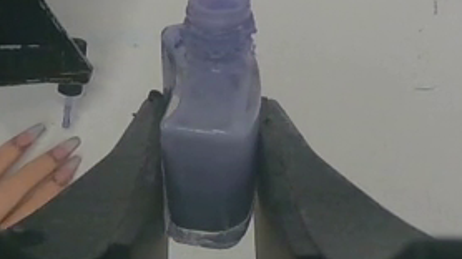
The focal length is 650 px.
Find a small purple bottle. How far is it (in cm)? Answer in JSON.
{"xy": [210, 125], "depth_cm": 11.2}
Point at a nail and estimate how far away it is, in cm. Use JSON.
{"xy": [29, 136], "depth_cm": 42.9}
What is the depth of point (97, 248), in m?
0.071
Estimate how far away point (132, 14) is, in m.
0.482
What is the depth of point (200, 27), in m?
0.119
